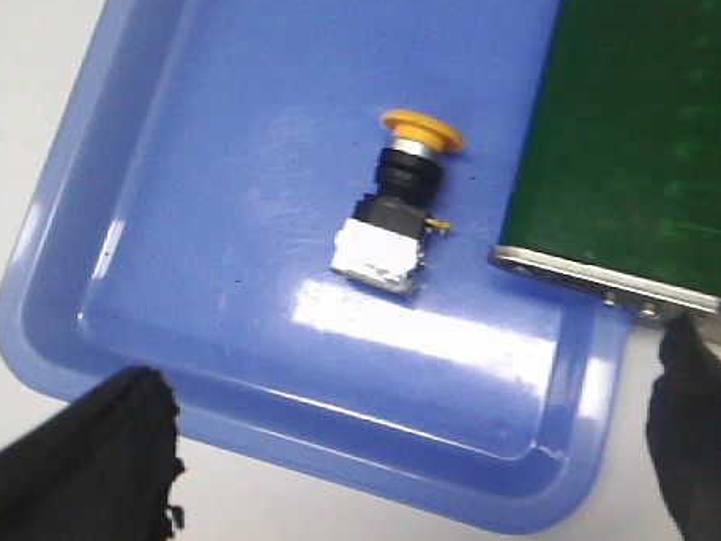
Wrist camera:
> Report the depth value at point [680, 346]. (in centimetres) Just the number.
11
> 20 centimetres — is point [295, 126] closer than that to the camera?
No.
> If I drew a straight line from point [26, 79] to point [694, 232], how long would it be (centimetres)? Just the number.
32
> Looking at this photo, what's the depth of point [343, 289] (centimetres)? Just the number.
35
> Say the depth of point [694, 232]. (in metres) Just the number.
0.27
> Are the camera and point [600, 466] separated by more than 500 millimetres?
No.
